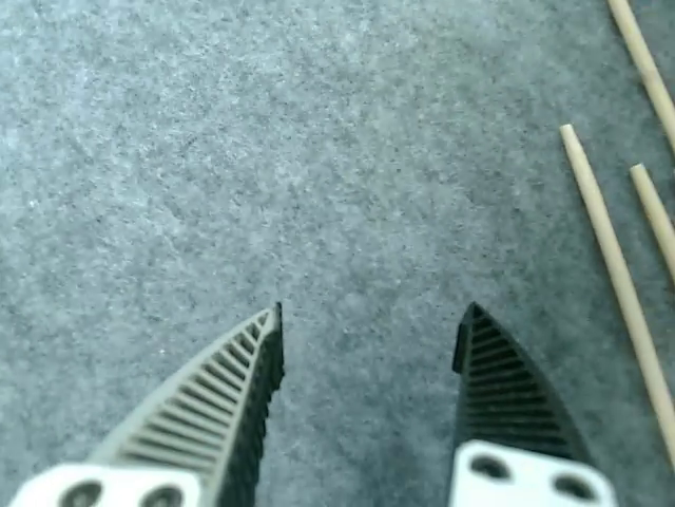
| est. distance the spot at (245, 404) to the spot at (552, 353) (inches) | 4.2 |
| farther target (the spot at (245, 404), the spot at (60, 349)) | spot at (60, 349) |
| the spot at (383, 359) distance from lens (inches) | 5.9 |
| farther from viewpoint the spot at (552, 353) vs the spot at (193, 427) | spot at (552, 353) |
